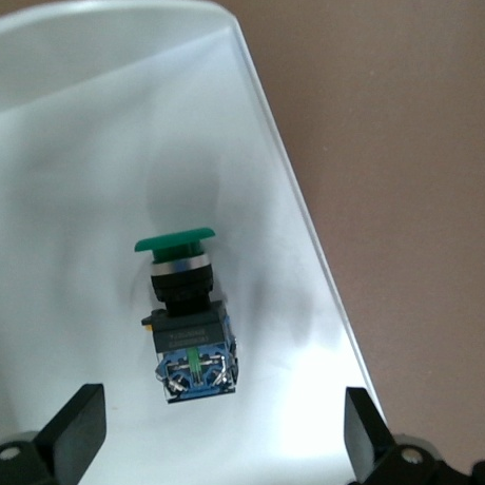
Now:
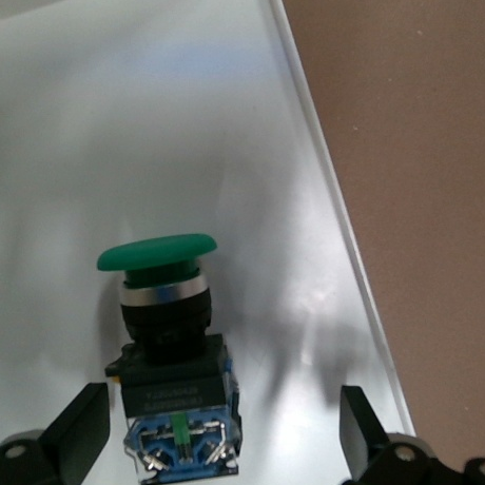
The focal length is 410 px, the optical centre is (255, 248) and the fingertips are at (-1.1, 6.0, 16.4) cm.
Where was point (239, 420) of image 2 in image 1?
[236, 358]
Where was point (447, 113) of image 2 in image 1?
[397, 134]
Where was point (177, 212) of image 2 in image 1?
[187, 214]
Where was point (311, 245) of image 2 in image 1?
[284, 234]
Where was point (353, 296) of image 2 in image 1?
[316, 271]
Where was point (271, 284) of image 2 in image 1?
[256, 262]
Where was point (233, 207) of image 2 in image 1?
[227, 209]
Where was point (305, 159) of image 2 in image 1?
[277, 174]
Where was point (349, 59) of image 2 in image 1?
[317, 96]
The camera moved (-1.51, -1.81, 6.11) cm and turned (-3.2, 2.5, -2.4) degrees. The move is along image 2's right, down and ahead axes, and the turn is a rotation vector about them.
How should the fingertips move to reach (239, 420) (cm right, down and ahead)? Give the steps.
Match in image 1: (236, 358)
Lens distortion: small
Without the rotation = (236, 358) rotated by (3.2, -2.5, 2.4) degrees = (214, 333)
Disparity in y = 333 − 420 = -87 px
Pixels from centre = 333 − 248 = 85 px
Depth = (focal length × move down − pixels from centre × move ahead) ÷ disparity = (410 × (-1.81) − 85 × 6.11) ÷ (-87) = (-742.1 − 519.35) ÷ (-87) = -1261.45 ÷ (-87) = 14.5 cm
Right of the camera = (x − centre x) × depth ÷ focal length = (239 − 255) × 14.5 ÷ 410 = -0.6 cm
Down from the camera = (y − centre y) × depth ÷ focal length = (420 − 248) × 14.5 ÷ 410 = 6.1 cm
Offset = (right, down, depth) − fingertips = (-0.6, 6.1, 14.5) − (-1.1, 6.0, 16.4) = (0.5, 0.1, -1.9) cm
Is that point where the fingertips would close? yes
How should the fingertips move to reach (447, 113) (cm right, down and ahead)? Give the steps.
Match in image 1: (397, 134)
Lens distortion: small
Without the rotation = (397, 134) rotated by (3.2, -2.5, 2.4) degrees = (385, 117)
Disparity in x = 385 − 447 = -62 px
Pixels from centre = 385 − 255 = 130 px
Depth = (focal length × move right − pixels from centre × move ahead) ÷ disparity = (410 × (-1.51) − 130 × 6.11) ÷ (-62) = (-619.1 − 794.3) ÷ (-62) = -1413.4 ÷ (-62) = 22.8 cm
Right of the camera = (x − centre x) × depth ÷ focal length = (447 − 255) × 22.8 ÷ 410 = 10.7 cm
Down from the camera = (y − centre y) × depth ÷ focal length = (113 − 248) × 22.8 ÷ 410 = -7.5 cm
Offset = (right, down, depth) − fingertips = (10.7, -7.5, 22.8) − (-1.1, 6.0, 16.4) = (11.8, -13.5, 6.4) cm
Is that point where the fingertips would close? no
